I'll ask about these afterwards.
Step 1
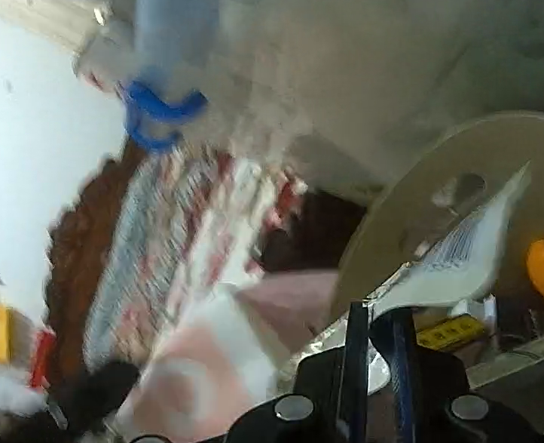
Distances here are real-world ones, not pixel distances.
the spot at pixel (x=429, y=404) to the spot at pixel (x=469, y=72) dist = 19.0 cm
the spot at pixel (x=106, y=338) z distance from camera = 206.4 cm
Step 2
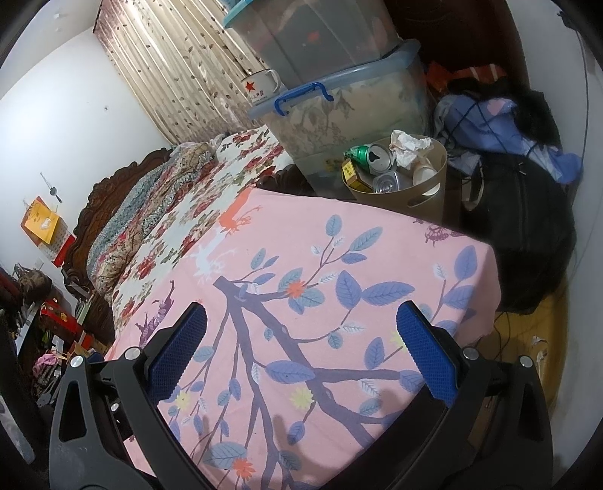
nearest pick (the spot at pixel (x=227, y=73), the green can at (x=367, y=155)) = the green can at (x=367, y=155)
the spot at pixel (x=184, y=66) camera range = 120.6 cm
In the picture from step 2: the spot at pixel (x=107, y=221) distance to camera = 170.4 cm
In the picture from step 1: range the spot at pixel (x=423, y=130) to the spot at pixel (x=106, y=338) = 208.8 cm
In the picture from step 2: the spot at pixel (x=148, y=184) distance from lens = 174.5 cm
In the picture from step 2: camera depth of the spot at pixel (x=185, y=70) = 122.9 cm
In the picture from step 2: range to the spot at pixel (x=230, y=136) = 160.9 cm
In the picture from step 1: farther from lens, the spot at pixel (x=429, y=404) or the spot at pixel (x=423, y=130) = the spot at pixel (x=423, y=130)
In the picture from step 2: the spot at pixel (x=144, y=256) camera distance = 107.6 cm
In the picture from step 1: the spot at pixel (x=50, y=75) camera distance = 242.0 cm
